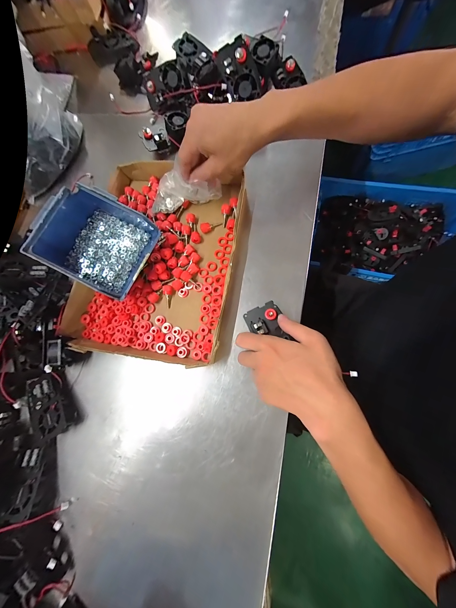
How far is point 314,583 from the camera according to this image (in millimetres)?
925

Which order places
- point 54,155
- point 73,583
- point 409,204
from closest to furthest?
point 73,583 → point 54,155 → point 409,204

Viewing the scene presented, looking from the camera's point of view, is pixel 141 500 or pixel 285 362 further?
pixel 141 500

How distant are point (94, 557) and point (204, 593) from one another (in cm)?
15.0

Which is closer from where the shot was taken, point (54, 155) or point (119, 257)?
point (119, 257)

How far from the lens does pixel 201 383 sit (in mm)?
310

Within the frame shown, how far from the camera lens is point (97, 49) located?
47.7 centimetres

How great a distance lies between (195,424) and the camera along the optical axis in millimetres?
302

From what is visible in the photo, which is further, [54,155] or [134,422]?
[54,155]

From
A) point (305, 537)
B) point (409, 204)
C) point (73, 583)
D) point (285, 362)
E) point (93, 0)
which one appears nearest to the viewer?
point (285, 362)

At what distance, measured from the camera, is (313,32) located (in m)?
0.426

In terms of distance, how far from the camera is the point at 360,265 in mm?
891

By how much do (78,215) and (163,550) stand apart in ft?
1.611

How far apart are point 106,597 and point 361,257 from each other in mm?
1093

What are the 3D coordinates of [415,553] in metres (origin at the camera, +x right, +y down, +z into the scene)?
(0.187, 0.249, 0.210)

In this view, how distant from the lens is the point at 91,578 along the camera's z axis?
26.9 centimetres

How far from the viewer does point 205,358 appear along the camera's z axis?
0.304m

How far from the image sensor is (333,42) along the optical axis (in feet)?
1.366

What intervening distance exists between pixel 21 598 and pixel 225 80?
763 millimetres

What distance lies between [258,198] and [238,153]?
0.384ft

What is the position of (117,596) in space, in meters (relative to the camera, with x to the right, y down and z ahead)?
(-0.138, 0.367, 0.264)

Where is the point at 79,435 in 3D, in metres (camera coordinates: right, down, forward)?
(-0.221, 0.195, 0.312)

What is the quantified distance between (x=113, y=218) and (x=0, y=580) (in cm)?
48.1
